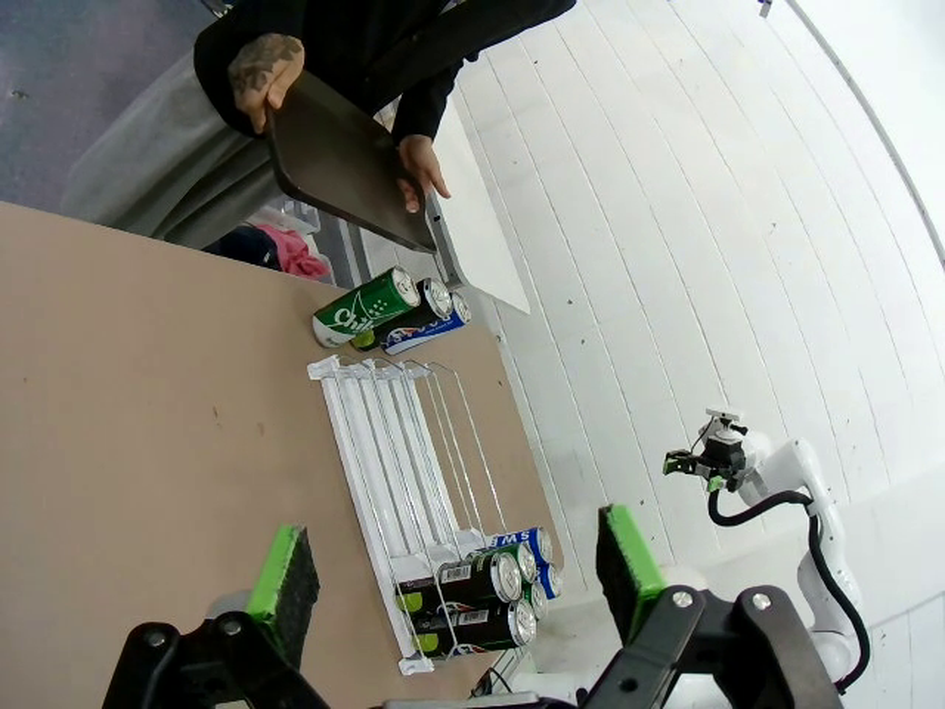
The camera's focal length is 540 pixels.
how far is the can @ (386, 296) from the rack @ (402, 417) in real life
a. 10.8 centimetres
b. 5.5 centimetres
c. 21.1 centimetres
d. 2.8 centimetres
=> c. 21.1 centimetres
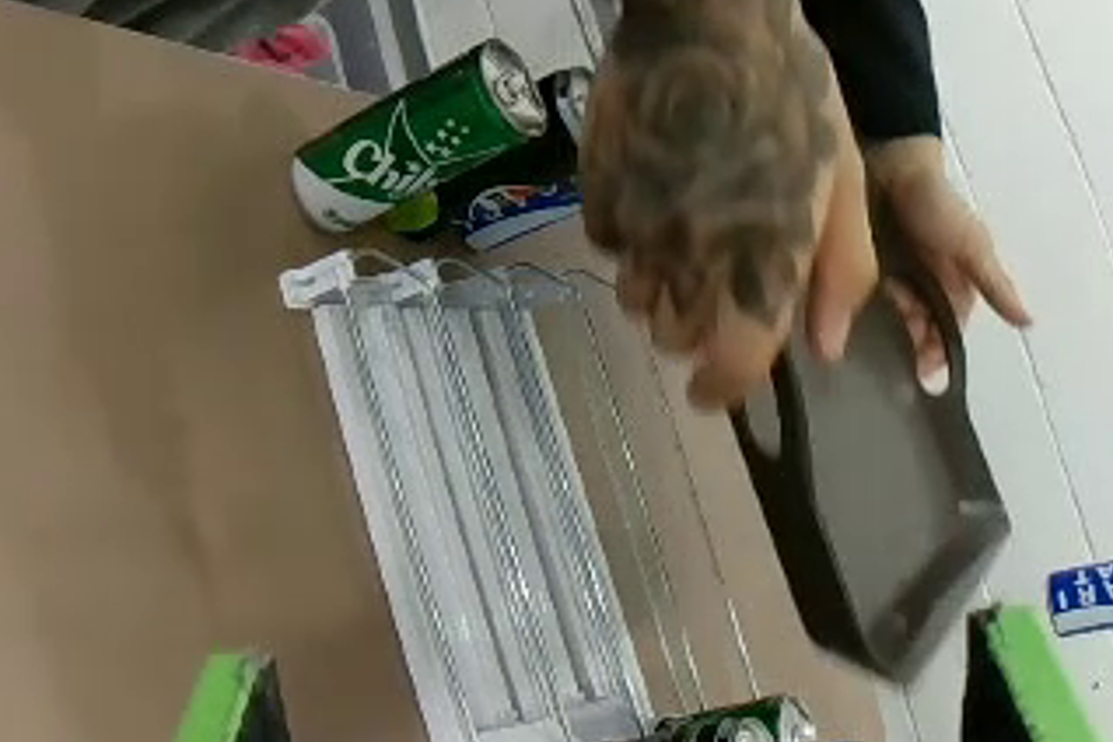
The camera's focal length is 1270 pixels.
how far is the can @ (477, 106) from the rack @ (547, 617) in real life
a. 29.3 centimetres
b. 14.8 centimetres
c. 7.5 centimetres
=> a. 29.3 centimetres
